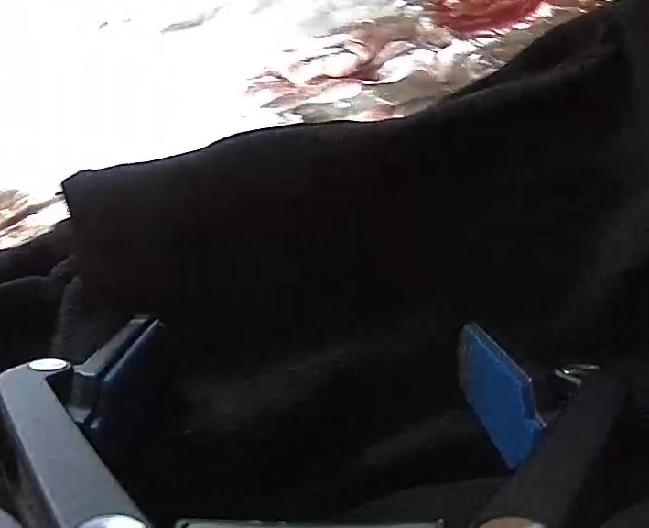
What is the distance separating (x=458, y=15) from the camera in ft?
1.25

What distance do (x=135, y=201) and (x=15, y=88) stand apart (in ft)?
1.32

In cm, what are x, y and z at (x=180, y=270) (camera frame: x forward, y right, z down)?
(16.7, -3.6, 0.2)

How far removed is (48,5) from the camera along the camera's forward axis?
763 millimetres

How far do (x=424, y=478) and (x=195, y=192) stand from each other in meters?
0.09

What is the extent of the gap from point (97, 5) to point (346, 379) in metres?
0.65

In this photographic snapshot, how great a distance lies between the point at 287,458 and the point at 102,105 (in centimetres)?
33.9

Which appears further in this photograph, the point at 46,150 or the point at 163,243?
the point at 46,150

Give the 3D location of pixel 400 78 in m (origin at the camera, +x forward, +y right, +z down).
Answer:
(0.338, 0.039, -0.094)

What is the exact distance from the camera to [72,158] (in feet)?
1.17

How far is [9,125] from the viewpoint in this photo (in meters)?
0.43

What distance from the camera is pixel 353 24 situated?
0.41m

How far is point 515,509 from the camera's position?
0.07 m

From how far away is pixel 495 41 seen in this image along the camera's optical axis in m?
0.34

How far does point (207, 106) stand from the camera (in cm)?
37.7

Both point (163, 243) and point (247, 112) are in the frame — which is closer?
point (163, 243)

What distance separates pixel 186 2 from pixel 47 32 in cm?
18.1

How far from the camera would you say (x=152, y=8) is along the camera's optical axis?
57.6cm

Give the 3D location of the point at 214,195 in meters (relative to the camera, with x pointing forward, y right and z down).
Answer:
(0.172, -0.028, -0.017)

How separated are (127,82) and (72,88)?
0.05 meters
